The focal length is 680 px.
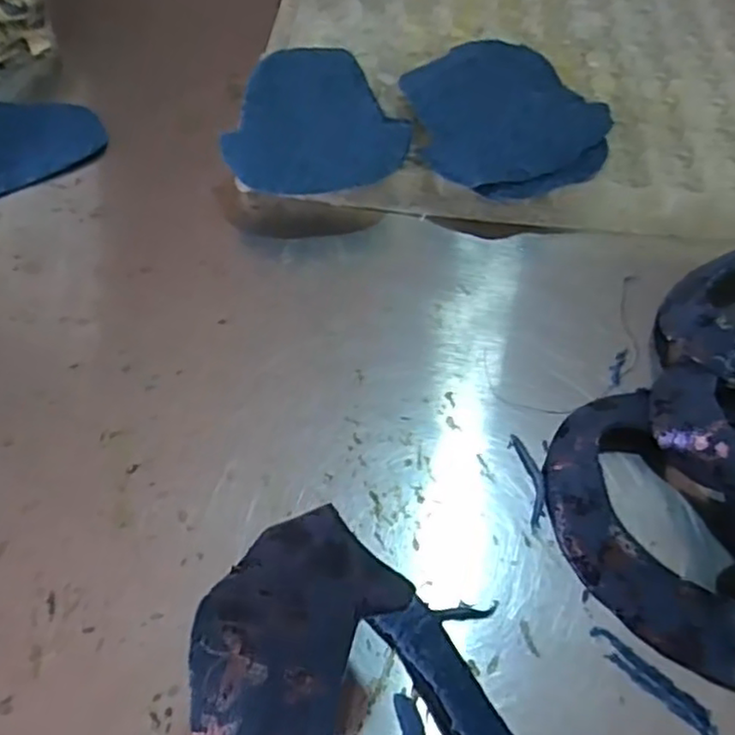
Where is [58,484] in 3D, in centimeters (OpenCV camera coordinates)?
(-17.0, 6.4, 37.4)

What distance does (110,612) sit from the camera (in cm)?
33.4

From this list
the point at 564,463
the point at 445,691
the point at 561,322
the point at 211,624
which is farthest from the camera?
the point at 561,322

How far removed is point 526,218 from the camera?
0.485 m

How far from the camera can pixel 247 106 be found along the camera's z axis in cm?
49.6

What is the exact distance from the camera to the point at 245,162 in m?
0.463

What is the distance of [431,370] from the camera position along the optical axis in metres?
0.421

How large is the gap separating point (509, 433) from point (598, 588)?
9.6 cm

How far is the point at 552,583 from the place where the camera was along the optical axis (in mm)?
347

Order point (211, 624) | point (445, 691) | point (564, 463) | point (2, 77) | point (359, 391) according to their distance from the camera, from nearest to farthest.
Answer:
point (211, 624) → point (445, 691) → point (564, 463) → point (359, 391) → point (2, 77)

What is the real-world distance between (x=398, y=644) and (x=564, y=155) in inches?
13.71

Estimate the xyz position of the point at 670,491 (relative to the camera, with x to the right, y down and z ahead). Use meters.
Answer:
(0.170, 0.070, 0.381)

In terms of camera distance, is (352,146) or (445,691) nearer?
(445,691)

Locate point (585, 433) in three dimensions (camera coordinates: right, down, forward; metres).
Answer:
(0.121, 0.037, 0.378)

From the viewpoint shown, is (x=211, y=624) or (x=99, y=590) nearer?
(x=211, y=624)

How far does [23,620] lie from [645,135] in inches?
20.37

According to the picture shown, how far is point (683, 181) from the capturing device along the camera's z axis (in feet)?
1.652

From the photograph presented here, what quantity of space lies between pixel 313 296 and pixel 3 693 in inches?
10.98

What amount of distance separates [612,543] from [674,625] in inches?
1.81

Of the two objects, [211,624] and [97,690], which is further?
[97,690]

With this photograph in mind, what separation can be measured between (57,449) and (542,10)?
553 mm

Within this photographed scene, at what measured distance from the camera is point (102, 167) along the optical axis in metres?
0.519

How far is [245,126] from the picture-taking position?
483 millimetres
